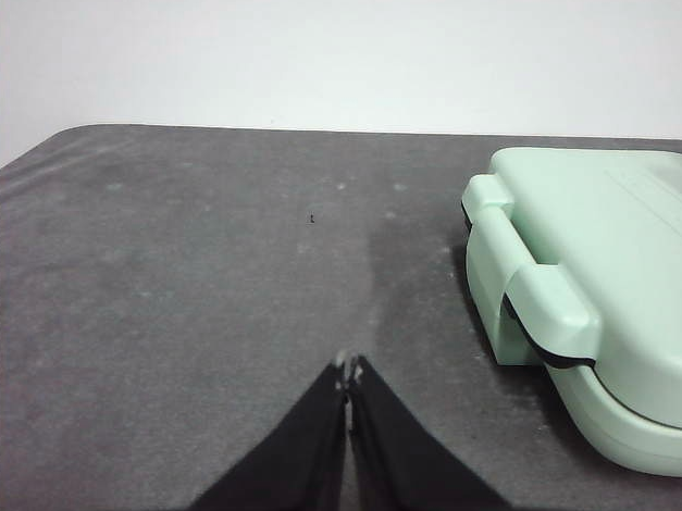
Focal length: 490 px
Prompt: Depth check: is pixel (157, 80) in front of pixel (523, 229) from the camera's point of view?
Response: No

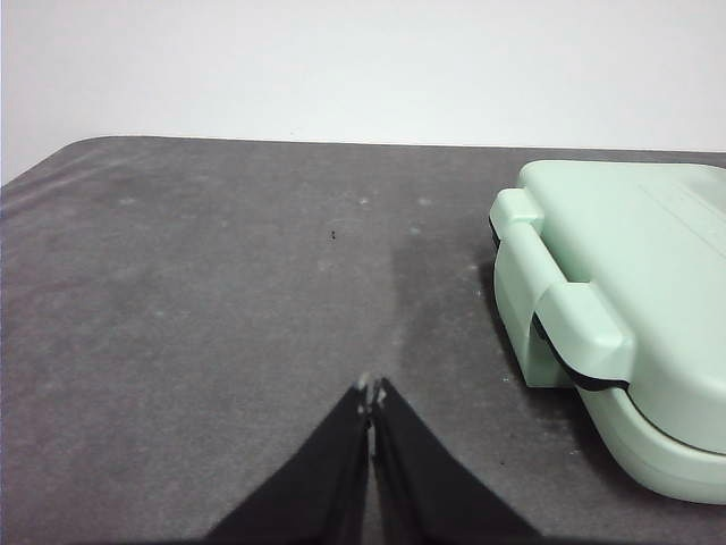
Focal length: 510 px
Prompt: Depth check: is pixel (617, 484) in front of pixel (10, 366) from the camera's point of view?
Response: Yes

